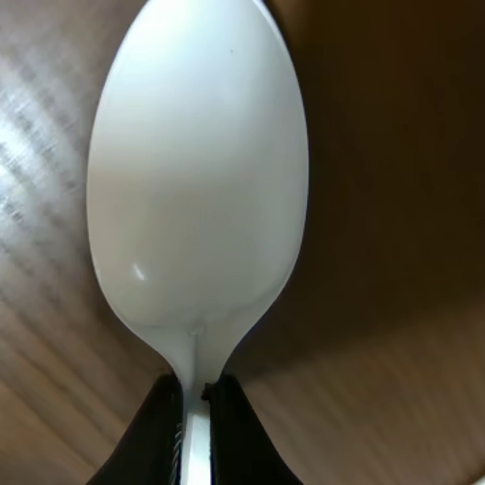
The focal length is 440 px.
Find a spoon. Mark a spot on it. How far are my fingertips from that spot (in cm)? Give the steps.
Where the fingertips would meet: at (185, 398), depth ~ 9.5 cm
Spoon: at (197, 186), depth ~ 7.3 cm
Forward = object depth - fingertip depth = 7.3 - 9.5 = -2.2 cm
Right of the fingertips ~ 0.2 cm
Down from the fingertips ~ -4.3 cm
Distance = sqrt(forward**2 + right**2 + down**2) = sqrt((-2.2)**2 + 0.2**2 + (-4.3)**2) = 4.8 cm
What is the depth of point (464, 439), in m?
0.116
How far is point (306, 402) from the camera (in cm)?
10.5
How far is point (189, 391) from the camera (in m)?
0.090
